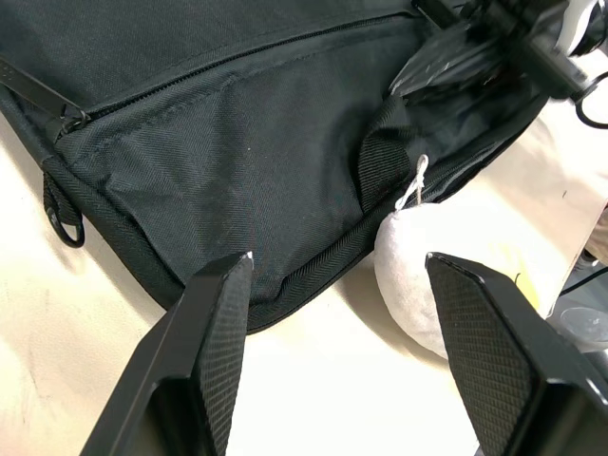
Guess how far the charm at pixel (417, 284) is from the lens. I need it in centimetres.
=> 15.9 centimetres or so.
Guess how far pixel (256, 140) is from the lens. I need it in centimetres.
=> 15.7 centimetres or so.
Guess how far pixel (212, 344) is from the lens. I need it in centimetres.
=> 6.5 centimetres or so.
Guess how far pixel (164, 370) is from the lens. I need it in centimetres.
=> 5.8 centimetres or so.
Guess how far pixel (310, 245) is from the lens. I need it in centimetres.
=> 17.1 centimetres or so.
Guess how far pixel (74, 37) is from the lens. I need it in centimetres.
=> 14.6 centimetres or so.
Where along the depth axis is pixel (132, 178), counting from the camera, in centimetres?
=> 13.1 centimetres or so.
